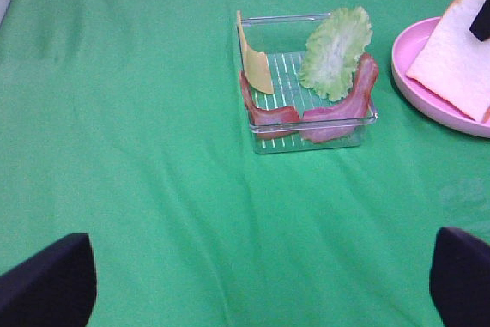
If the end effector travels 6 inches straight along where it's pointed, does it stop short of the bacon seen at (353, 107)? yep
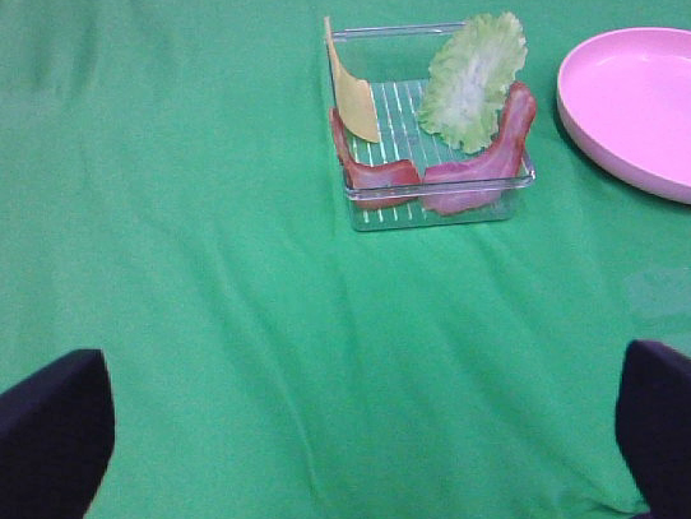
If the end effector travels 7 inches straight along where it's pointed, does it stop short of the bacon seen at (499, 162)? yep
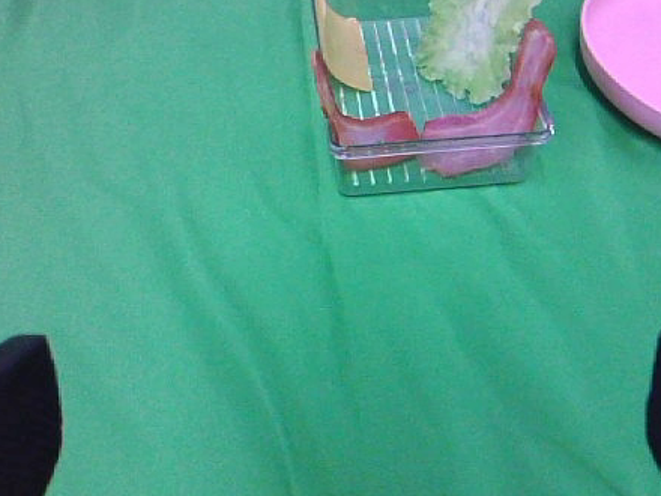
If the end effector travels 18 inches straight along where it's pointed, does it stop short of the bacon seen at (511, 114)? nope
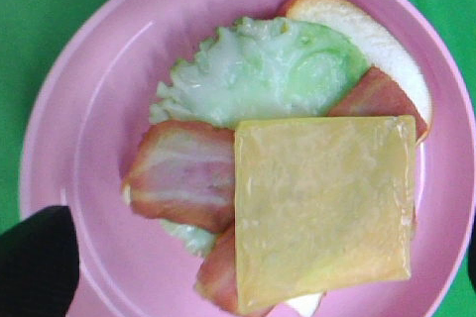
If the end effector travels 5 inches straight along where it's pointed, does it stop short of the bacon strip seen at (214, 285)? nope
